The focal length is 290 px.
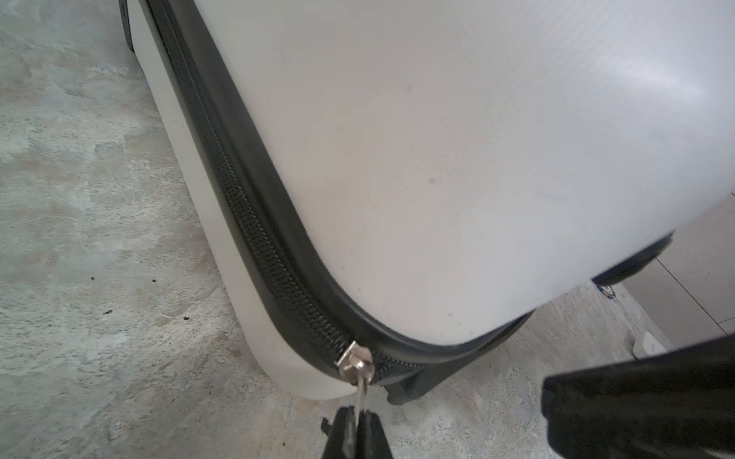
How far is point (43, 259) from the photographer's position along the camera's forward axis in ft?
0.50

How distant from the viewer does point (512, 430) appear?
0.23 meters

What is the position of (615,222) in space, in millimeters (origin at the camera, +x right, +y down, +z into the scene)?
(51, -1, 64)

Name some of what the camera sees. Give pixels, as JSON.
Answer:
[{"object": "slider", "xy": [355, 361]}, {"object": "zipper band", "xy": [240, 193]}]

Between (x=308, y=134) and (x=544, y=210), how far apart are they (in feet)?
0.20

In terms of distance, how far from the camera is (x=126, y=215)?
0.19m

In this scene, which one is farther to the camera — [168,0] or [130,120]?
[130,120]

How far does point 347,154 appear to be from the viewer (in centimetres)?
7.5

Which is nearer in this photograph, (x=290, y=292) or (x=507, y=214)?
(x=507, y=214)

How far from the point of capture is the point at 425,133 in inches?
2.51

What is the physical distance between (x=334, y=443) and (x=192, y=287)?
15.4cm

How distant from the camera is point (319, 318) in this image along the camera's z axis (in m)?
0.09

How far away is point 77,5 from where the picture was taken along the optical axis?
0.30 metres

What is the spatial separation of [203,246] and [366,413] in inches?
6.81

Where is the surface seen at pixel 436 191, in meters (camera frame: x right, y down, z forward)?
(0.015, -0.008, 0.067)

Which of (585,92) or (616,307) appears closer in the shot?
(585,92)

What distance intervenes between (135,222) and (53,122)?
0.337 feet

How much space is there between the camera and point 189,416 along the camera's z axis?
0.14 m
